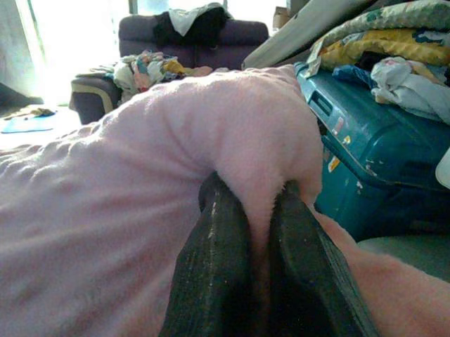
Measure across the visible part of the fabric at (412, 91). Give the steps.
Real size ≈ 10.4 cm
Endpoints: (406, 110), (421, 64)
Apparent size = √((421 - 406)² + (110 - 64)²) = 48 px
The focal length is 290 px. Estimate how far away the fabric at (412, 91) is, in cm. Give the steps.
Distance = focal length × real size / apparent size = 290 × 10.4 / 48 = 62.8 cm
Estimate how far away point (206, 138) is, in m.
0.090
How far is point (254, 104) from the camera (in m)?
0.084
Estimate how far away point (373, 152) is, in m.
0.549
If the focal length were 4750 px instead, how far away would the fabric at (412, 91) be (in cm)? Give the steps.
Distance = focal length × real size / apparent size = 4750 × 10.4 / 48 = 1029.2 cm
